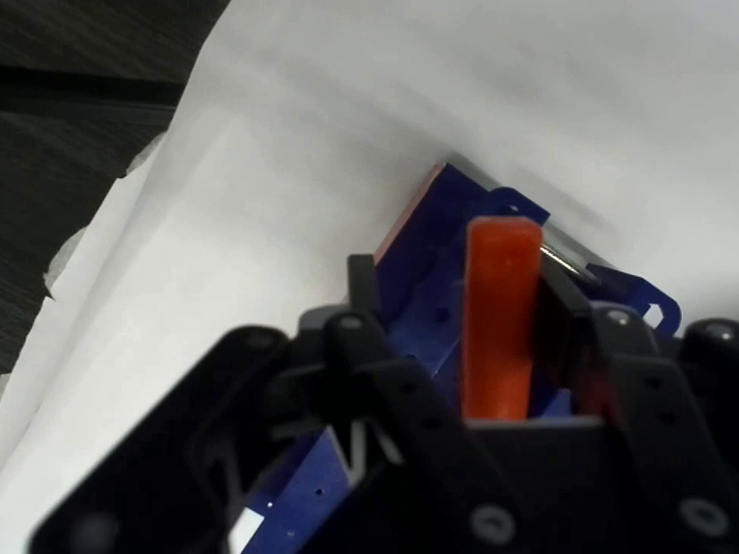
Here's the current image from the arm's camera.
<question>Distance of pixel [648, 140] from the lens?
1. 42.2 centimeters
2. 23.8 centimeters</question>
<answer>2</answer>
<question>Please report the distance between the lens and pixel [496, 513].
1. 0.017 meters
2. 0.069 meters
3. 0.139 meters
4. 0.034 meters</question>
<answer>2</answer>
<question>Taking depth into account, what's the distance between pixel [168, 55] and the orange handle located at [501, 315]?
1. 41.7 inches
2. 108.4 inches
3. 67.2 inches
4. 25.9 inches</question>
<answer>1</answer>
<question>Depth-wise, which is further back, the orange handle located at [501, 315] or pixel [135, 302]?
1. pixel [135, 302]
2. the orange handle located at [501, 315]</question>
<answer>1</answer>
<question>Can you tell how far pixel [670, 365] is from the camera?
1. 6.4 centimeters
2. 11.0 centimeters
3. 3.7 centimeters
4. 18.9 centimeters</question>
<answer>2</answer>
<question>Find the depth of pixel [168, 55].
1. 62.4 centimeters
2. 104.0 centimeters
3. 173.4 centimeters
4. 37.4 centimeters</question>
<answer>2</answer>
